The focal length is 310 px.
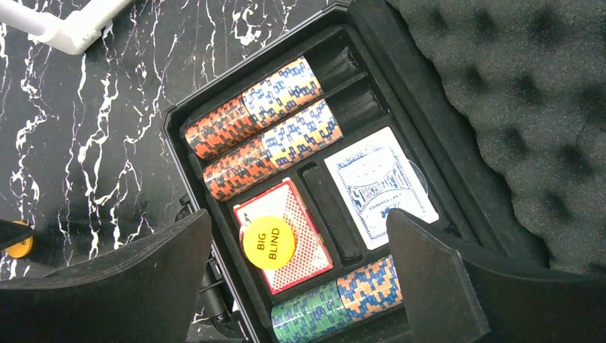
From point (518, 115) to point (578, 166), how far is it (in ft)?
0.149

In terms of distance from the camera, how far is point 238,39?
1.111 ft

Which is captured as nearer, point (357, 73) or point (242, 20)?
point (357, 73)

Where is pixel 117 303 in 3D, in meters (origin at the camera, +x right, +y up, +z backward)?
(-0.045, -0.031, -0.073)

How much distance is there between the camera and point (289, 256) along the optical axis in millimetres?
274

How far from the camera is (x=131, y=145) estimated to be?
1.209ft

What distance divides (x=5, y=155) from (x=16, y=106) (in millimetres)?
68

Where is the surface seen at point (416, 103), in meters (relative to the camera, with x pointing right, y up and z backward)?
(0.085, 0.054, -0.233)

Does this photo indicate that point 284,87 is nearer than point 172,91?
Yes

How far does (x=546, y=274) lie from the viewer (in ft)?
0.226

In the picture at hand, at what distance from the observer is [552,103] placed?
0.184 m

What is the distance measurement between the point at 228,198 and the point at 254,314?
0.109m

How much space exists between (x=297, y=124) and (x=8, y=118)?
424 mm

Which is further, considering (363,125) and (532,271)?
(363,125)

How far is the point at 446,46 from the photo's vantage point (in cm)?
22.2

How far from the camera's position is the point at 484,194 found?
22.1 cm

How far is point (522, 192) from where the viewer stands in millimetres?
211

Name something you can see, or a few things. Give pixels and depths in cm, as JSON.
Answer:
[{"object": "case", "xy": [361, 96], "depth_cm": 28.5}, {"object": "green roll", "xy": [336, 304], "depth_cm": 25.9}, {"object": "red deck", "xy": [300, 261], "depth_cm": 28.5}, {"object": "foam lid", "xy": [514, 93], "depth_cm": 20.0}, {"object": "blue deck", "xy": [379, 186], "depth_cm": 27.1}]
